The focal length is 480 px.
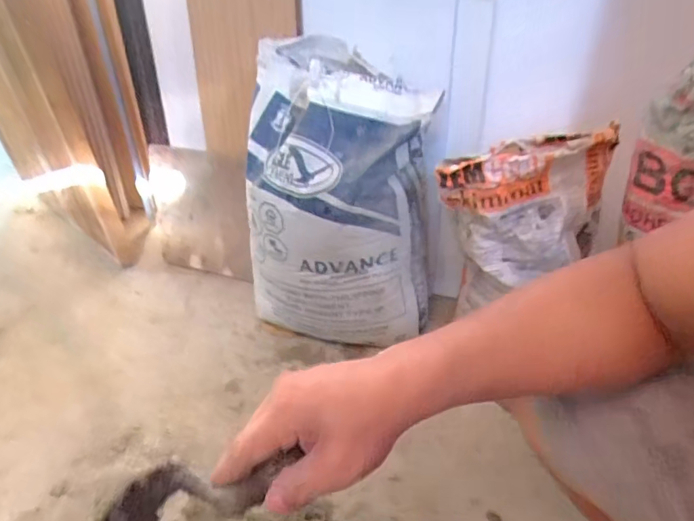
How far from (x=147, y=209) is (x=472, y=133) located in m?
1.08

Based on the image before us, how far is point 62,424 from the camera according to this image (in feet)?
2.89

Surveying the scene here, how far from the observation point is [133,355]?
100.8cm

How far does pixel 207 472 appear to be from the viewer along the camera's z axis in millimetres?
789

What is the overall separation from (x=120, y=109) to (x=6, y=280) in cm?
58.6

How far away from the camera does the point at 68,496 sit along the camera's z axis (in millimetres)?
768

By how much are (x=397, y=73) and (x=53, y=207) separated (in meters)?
1.23

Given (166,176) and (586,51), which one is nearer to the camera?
(586,51)

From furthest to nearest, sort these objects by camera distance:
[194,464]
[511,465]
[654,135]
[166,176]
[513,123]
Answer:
[166,176], [513,123], [194,464], [511,465], [654,135]

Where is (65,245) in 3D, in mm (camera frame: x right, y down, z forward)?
(-851, -46, 1447)

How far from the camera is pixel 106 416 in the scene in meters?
0.88

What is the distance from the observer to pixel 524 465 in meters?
0.71

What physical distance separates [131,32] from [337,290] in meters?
1.05

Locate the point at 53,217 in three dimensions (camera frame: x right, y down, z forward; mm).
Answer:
(-991, -145, 1615)

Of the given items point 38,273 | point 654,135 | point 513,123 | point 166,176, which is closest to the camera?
point 654,135

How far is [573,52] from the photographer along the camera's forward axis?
82.9cm

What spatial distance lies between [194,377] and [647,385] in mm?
802

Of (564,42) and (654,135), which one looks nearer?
(654,135)

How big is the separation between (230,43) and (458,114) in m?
0.66

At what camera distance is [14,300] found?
1235 mm

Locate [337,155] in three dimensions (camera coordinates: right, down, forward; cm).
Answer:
(-1.4, -16.4, 74.5)

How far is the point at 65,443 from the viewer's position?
847 millimetres
